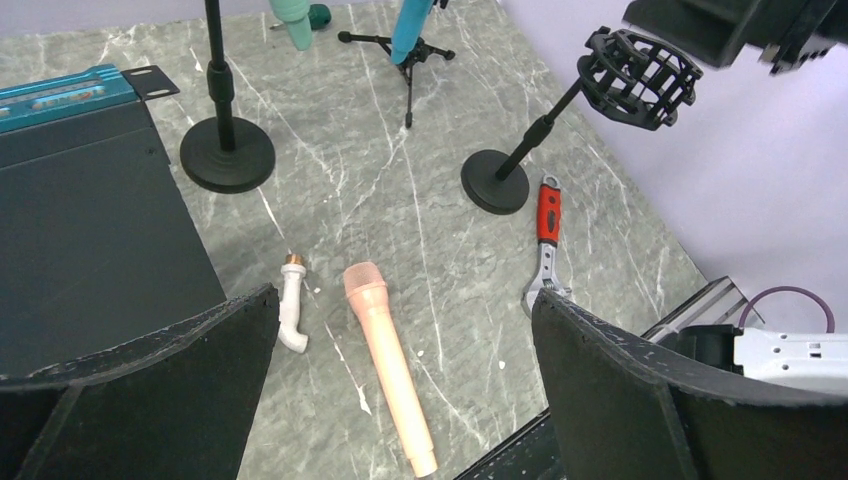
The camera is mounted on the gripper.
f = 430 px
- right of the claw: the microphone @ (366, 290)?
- No
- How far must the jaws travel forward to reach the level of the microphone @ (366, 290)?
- Approx. 180 mm
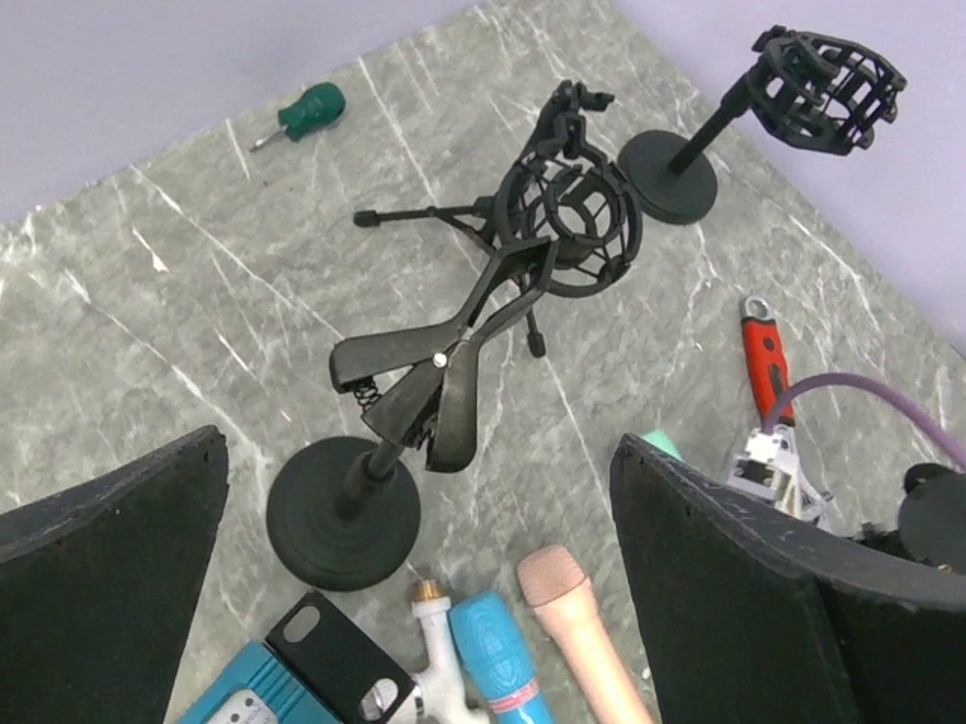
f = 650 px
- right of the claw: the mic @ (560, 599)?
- Yes
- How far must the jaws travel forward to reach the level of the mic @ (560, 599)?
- Approx. 76 mm
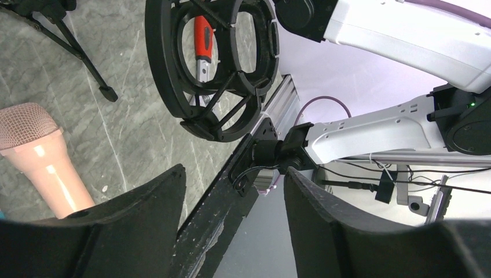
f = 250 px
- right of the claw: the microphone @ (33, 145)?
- No
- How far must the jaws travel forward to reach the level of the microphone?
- Approx. 47 mm
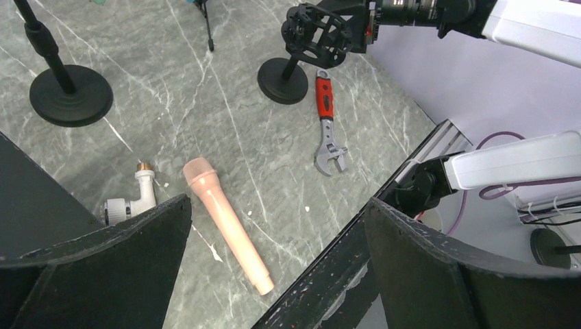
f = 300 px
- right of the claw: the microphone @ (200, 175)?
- No
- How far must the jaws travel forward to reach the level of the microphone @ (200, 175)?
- Approx. 193 mm
